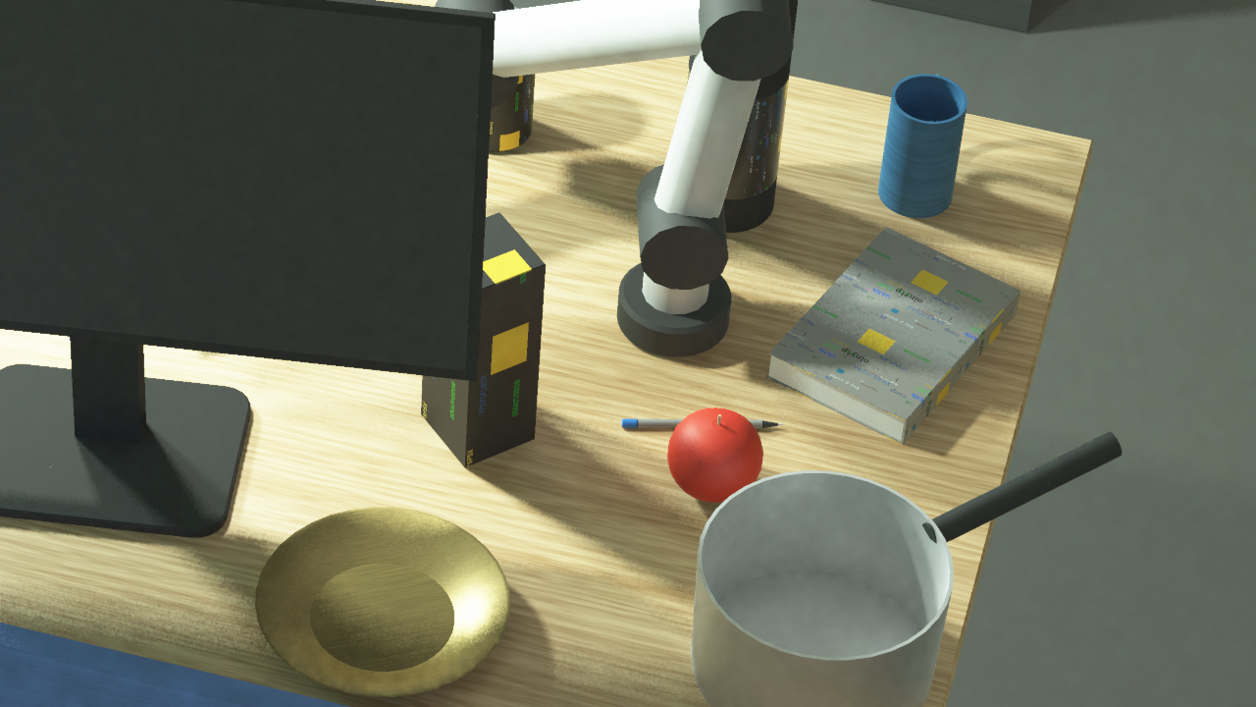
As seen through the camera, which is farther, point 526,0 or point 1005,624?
point 526,0

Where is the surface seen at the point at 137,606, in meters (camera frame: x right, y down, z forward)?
(-0.391, 0.201, 3.142)

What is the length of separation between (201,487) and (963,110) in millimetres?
759

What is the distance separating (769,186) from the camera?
3.485 m

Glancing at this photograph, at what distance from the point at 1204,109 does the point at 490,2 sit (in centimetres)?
188.3

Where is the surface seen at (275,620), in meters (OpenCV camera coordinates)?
(-0.279, 0.211, 3.117)

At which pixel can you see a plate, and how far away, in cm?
(383, 602), 315.6 cm

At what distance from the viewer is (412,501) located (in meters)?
3.242

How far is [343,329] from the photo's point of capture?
312.8 centimetres

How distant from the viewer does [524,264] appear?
3159 millimetres

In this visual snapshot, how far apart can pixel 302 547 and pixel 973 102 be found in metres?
2.053

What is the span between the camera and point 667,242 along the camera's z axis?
3294 millimetres

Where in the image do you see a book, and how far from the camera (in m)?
(893, 335), 3.377 m

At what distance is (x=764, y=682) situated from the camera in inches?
119.33

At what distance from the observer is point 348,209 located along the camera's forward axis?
303.8 cm

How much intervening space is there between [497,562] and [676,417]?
0.809 ft

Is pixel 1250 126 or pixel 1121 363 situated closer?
pixel 1121 363

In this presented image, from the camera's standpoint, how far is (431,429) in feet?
10.835

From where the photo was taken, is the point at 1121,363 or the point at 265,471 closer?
the point at 265,471
